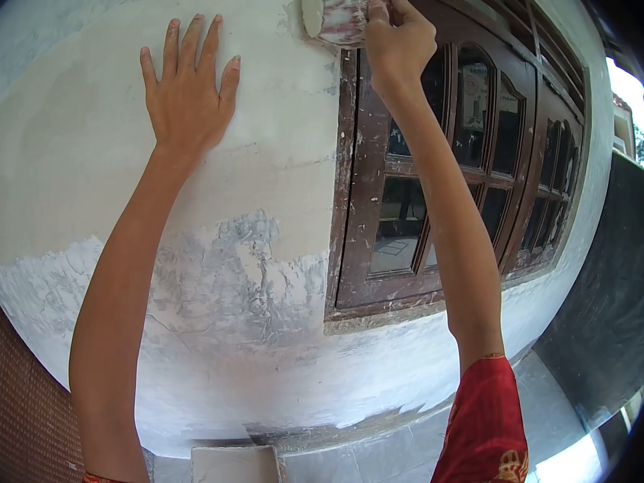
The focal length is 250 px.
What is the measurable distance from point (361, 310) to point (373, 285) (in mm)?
66

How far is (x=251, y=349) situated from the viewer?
1.401ft

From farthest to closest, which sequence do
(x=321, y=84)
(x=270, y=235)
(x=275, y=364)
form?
1. (x=275, y=364)
2. (x=270, y=235)
3. (x=321, y=84)

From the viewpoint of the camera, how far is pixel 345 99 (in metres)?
0.292

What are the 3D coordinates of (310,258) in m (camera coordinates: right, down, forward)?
(-0.017, 0.025, 0.362)

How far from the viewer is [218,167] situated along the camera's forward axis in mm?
265

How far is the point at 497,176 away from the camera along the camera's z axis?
1.413ft

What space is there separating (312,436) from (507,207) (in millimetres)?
1125

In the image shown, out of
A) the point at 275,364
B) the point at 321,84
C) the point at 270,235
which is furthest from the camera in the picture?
the point at 275,364

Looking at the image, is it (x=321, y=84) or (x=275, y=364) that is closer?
(x=321, y=84)

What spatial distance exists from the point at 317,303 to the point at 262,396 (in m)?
0.358

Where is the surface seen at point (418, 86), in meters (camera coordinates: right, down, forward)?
(0.087, -0.133, 0.171)

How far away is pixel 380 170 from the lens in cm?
35.9

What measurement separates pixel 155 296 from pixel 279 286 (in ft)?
0.672

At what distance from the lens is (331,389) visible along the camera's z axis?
1.959 ft

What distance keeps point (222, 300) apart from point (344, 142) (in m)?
0.296

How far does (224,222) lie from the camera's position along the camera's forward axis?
30.1cm

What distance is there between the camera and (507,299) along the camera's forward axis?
63.8 centimetres

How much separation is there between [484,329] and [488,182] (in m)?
0.375

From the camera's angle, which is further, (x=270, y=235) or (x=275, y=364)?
(x=275, y=364)

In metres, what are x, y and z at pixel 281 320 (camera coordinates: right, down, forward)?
(-0.068, 0.135, 0.406)

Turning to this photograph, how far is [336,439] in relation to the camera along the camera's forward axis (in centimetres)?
95.9
